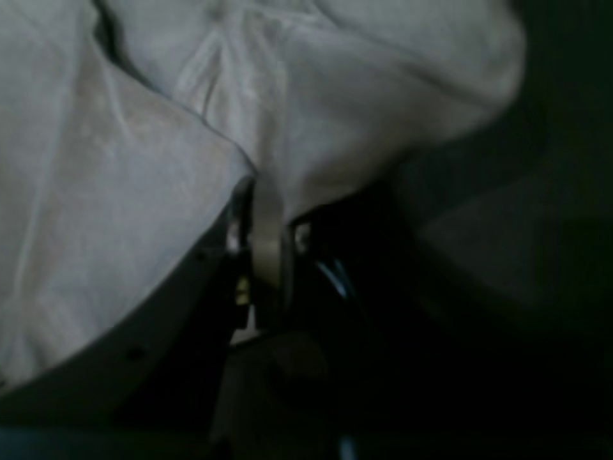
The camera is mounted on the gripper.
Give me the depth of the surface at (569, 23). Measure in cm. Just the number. 10.1
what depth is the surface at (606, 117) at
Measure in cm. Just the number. 10.0
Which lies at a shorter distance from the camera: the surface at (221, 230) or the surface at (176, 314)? surface at (176, 314)
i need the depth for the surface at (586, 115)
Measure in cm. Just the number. 10.2
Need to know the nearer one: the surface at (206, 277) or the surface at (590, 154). surface at (206, 277)
